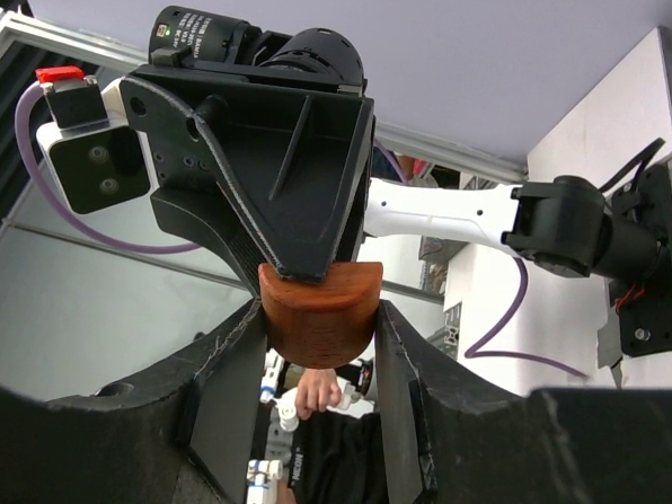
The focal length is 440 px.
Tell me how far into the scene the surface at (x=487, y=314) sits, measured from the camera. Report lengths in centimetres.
78.7 centimetres
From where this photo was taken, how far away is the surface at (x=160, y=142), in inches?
7.8 inches
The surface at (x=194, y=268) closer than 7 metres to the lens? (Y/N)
Y
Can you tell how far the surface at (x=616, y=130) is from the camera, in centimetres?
55.7 centimetres
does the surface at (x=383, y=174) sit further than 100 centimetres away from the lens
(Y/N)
N
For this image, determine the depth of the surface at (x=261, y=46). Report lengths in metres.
0.262 metres
